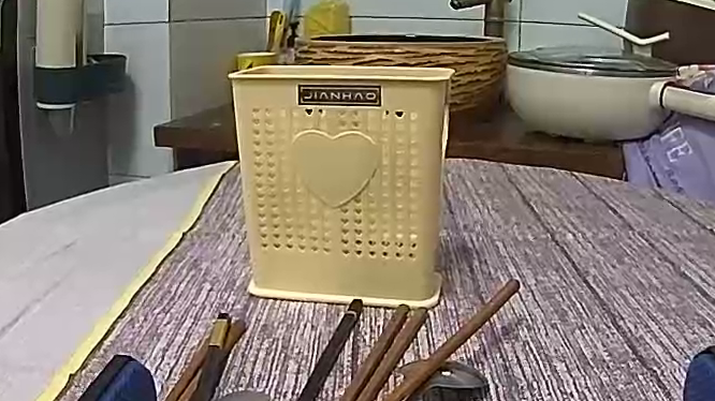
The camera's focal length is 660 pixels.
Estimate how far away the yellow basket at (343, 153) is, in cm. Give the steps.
True size ≈ 13.3 cm
Edges: (241, 184), (441, 187)
Size in the image = √((441 - 241)² + (187 - 184)²) = 200 px
Distance = focal length · true size / size in the image = 660 · 13.3 / 200 = 43.9 cm
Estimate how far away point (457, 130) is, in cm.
107.6
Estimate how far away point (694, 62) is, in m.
1.094
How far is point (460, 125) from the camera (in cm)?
109.5
